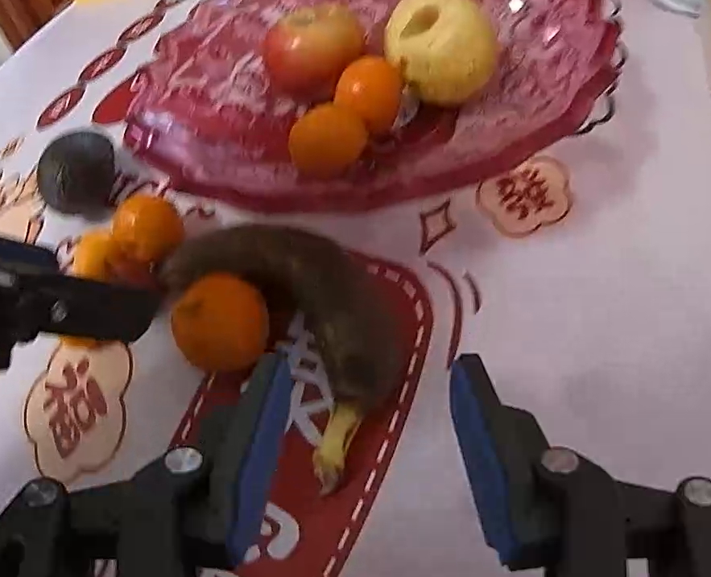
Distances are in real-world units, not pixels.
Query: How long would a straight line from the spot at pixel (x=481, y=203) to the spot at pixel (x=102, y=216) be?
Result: 24.4 centimeters
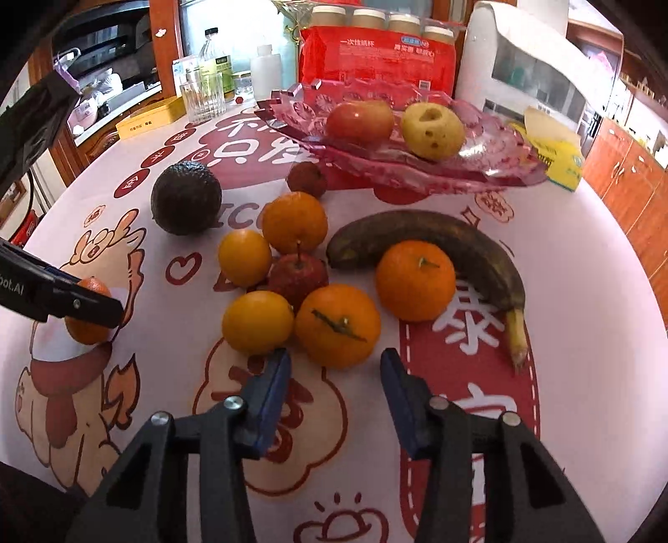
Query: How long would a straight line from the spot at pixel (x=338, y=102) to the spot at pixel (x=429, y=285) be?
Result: 27.0 centimeters
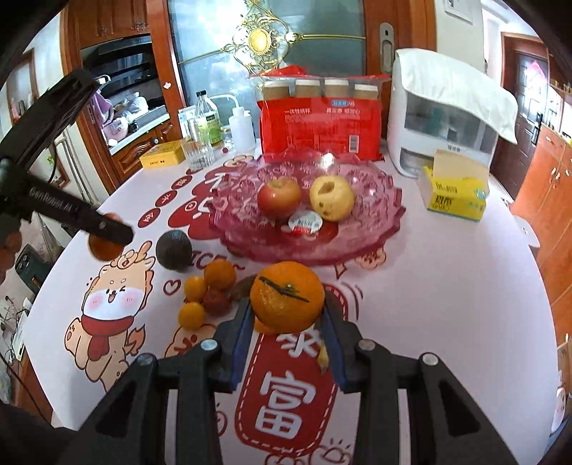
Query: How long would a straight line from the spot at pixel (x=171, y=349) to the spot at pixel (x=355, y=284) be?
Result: 24.6 centimeters
